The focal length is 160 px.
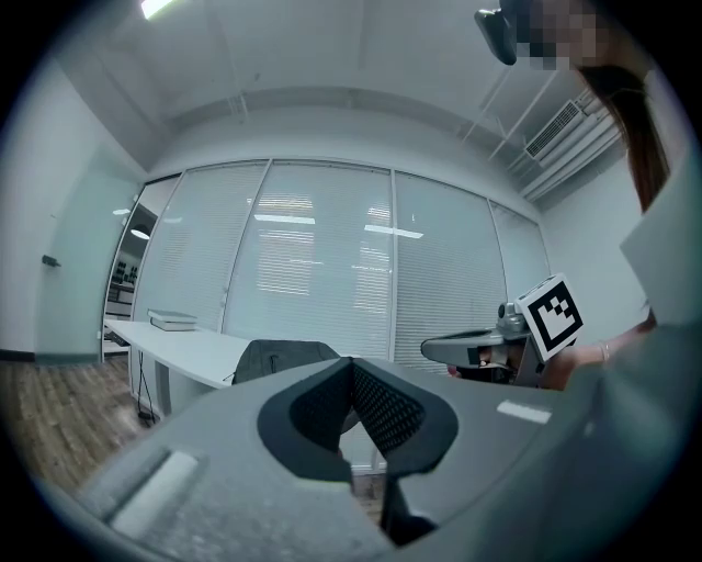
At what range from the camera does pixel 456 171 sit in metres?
1.378

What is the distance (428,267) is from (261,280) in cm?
113.4

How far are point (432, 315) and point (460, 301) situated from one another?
0.860 feet

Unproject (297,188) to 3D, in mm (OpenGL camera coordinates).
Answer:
(-404, 723, -1181)

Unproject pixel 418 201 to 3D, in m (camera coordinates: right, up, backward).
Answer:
(0.573, 0.650, -1.241)

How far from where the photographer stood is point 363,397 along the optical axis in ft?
0.278

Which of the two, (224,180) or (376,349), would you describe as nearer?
(376,349)

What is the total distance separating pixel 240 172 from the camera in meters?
1.190

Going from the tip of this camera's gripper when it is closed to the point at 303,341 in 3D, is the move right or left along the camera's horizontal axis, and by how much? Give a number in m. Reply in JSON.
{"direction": "left", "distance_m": 0.194}

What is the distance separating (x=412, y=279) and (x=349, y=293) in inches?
17.38

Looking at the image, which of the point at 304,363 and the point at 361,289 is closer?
the point at 304,363

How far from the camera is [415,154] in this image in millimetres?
1378

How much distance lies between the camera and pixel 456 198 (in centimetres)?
130.1

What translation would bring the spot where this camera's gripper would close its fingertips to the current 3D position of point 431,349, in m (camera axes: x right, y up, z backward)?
(0.098, -0.037, -0.082)

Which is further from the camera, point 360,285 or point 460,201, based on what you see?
point 460,201

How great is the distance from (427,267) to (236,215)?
147.2 cm

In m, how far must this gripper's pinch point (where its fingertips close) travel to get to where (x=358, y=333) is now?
0.907

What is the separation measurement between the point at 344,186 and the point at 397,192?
1.417 ft

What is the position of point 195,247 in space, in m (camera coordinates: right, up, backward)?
(-1.186, 0.251, -1.002)

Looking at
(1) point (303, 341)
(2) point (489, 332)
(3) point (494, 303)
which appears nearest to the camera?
(2) point (489, 332)

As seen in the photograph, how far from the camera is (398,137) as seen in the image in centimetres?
142.7

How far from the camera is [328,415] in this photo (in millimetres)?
74

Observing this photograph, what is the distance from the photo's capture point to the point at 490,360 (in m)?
0.143

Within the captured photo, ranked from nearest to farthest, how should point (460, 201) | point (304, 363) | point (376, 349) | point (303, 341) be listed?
1. point (304, 363)
2. point (303, 341)
3. point (376, 349)
4. point (460, 201)

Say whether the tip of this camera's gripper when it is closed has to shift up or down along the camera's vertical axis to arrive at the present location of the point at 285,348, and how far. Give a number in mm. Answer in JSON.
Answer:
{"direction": "down", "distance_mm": 199}

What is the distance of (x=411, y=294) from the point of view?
41.50 inches

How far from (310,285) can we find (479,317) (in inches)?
49.45
